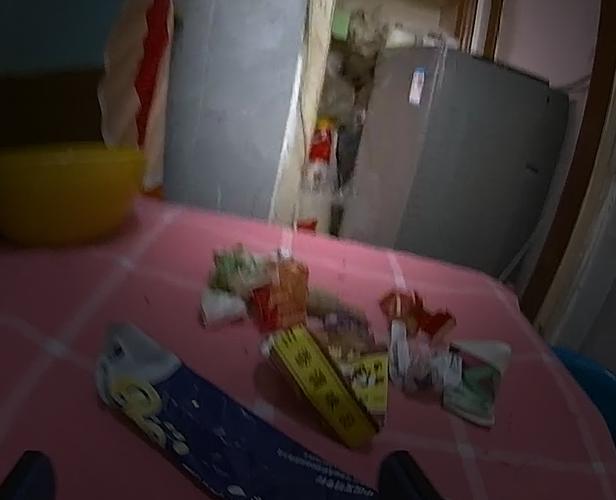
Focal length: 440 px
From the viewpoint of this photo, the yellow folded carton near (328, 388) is 7.2 inches away.
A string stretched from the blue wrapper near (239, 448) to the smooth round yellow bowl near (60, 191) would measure 7.8 inches.
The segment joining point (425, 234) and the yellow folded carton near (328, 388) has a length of 44.8 inches.
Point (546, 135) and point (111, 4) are 49.3 inches apart.
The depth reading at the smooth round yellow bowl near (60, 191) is 9.7 inches.
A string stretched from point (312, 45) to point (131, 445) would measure 28.5 inches.
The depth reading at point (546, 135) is 46.8 inches.
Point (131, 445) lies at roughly 5.9 inches from the camera.
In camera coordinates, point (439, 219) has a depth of 49.3 inches.
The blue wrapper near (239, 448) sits 6.0 inches from the camera.
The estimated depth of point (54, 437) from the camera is 5.5 inches.
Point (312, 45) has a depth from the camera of 28.3 inches.
